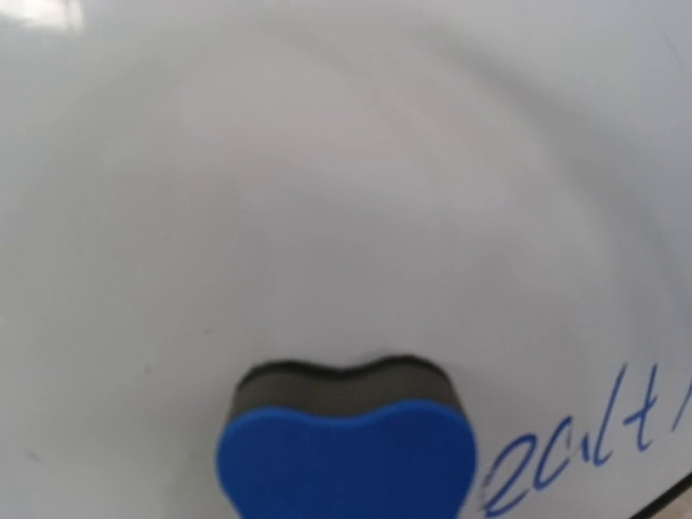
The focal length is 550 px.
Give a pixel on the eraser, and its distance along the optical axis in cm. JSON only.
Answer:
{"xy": [346, 454], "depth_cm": 7.8}

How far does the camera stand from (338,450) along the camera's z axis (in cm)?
7.8

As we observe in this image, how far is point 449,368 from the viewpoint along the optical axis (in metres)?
0.100

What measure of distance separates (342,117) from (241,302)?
0.113ft

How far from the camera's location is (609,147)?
95mm

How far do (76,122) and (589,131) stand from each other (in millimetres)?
86

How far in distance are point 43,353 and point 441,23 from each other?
8.4 centimetres

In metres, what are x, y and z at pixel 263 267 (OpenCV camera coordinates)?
(-0.013, 0.001, 0.090)

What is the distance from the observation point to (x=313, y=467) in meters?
0.078

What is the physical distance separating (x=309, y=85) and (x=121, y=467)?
7.4 cm

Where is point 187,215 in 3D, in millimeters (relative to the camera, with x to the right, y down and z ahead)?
(-24, -7, 85)

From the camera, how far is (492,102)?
87mm

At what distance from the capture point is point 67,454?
89 millimetres

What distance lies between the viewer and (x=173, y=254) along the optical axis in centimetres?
8.6

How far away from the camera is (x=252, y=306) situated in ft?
0.302
